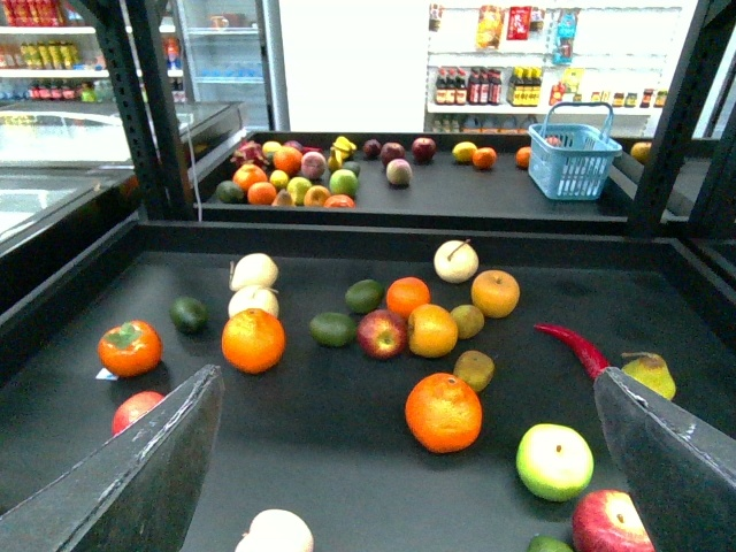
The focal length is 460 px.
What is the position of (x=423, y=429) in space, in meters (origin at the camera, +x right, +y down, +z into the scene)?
(0.070, 0.185, 0.571)

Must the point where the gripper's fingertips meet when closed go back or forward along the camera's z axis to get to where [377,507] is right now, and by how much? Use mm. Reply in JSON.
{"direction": "forward", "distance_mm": 431}

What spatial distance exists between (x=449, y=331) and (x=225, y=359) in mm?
367

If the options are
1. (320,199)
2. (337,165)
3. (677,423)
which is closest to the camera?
(677,423)

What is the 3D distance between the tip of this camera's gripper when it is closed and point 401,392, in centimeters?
60.3

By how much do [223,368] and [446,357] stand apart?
14.24 inches

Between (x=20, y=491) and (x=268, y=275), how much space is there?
1.581 feet

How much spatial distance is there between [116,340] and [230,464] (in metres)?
0.273

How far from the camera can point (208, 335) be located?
806mm

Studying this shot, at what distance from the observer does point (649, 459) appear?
0.083 meters

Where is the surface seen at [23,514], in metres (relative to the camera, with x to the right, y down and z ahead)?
(-0.046, 0.031, 0.060)

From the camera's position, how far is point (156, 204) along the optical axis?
1.035 meters

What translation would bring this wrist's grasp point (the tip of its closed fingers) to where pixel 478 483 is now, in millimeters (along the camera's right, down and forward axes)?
(128, 224, 455)

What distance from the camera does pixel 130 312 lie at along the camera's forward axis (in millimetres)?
867

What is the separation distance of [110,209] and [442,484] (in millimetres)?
895

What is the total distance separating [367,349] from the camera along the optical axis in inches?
28.66

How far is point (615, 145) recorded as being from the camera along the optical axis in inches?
54.46

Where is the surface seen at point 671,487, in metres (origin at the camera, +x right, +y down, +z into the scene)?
(0.053, 0.036, 0.079)

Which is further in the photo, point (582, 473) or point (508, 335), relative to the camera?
point (508, 335)

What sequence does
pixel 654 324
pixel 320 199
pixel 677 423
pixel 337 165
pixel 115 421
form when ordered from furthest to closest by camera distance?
pixel 337 165, pixel 320 199, pixel 654 324, pixel 115 421, pixel 677 423

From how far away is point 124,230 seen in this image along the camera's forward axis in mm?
1002

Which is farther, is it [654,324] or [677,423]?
[654,324]

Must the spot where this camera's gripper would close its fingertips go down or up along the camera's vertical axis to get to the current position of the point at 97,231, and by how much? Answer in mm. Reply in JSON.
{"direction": "up", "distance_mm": 129}

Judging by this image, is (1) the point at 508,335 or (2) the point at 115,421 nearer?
(2) the point at 115,421

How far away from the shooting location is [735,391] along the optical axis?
2.254ft

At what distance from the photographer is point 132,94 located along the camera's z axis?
89.0cm

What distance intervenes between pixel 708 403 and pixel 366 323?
0.522 metres
